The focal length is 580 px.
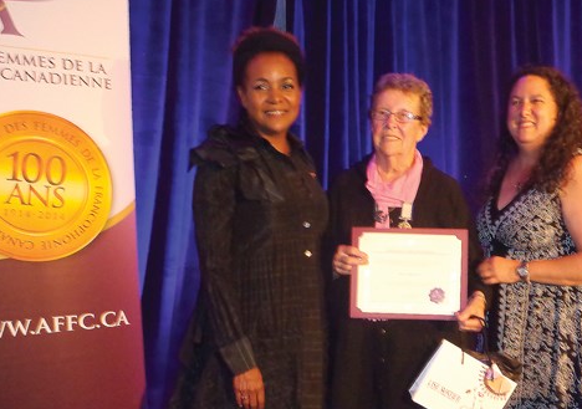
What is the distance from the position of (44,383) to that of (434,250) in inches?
64.5

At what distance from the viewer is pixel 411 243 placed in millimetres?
1846

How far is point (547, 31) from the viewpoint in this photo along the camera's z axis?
4.12 meters

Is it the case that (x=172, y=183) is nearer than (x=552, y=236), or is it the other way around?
(x=552, y=236)

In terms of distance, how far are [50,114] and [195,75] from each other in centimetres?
83

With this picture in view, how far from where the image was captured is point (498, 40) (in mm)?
3913

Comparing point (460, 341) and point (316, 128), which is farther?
point (316, 128)

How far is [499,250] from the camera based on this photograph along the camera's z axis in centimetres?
212

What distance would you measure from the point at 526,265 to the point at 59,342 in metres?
1.83

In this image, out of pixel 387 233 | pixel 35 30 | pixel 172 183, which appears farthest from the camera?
pixel 172 183

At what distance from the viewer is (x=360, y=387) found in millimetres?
1950

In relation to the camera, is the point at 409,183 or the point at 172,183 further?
the point at 172,183

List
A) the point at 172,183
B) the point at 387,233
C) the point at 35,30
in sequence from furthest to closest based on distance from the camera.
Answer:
the point at 172,183
the point at 35,30
the point at 387,233

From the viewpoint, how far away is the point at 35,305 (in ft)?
7.68

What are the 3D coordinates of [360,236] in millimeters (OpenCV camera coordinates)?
(219, 102, 1847)

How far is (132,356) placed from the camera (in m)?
2.55

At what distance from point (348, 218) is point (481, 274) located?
0.50m

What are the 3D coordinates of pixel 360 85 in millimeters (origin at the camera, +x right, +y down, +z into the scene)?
(395, -683, 3336)

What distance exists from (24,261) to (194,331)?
929 millimetres

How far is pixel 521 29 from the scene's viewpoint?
158 inches

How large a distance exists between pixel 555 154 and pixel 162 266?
1.84 metres

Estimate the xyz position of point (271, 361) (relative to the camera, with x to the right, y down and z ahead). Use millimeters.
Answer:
(-57, 464, 1735)

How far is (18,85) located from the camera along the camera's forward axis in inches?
88.5
